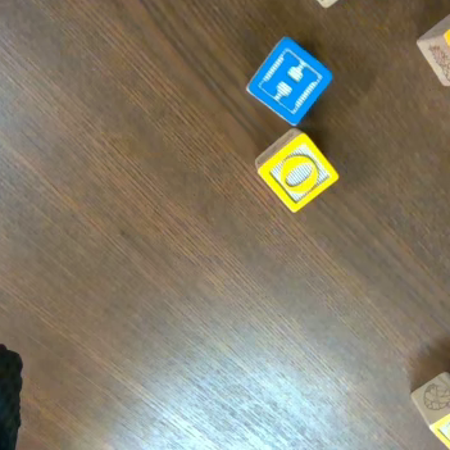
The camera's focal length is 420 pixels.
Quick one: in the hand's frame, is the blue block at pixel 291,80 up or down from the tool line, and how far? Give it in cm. Up by 4.5 centimeters
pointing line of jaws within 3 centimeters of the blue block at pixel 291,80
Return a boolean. False
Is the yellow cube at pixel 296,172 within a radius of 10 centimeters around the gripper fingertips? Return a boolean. False
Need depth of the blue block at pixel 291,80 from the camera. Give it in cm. ~19.6 centimeters
